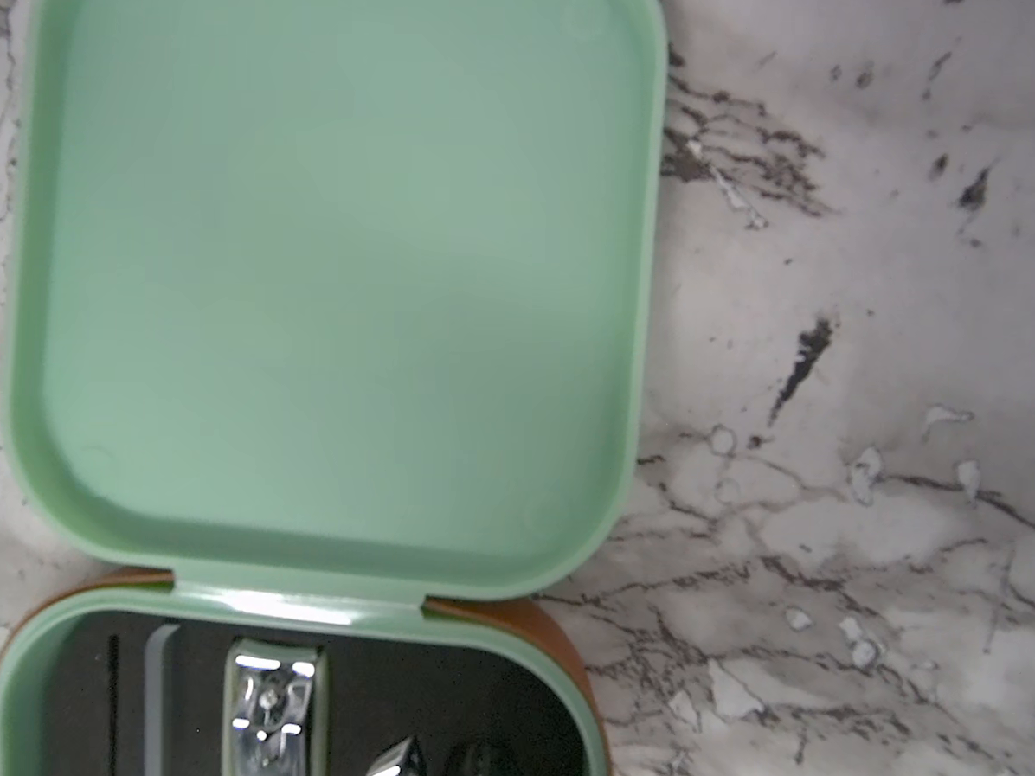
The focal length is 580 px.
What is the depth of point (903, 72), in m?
0.10
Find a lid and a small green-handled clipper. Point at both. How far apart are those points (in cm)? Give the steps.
Lid: pixel (334, 234), depth ≈ 9.4 cm
Small green-handled clipper: pixel (276, 677), depth ≈ 10.0 cm
Difference in the image plane ≈ 7.0 cm
Depth difference = 10.0 − 9.4 = 0.6 cm
Straight-line distance = √(difference in the image plane² + depth difference²) = √(7.0² + 0.6²) = 7.0 cm
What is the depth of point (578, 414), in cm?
10.0
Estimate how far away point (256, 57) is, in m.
0.09
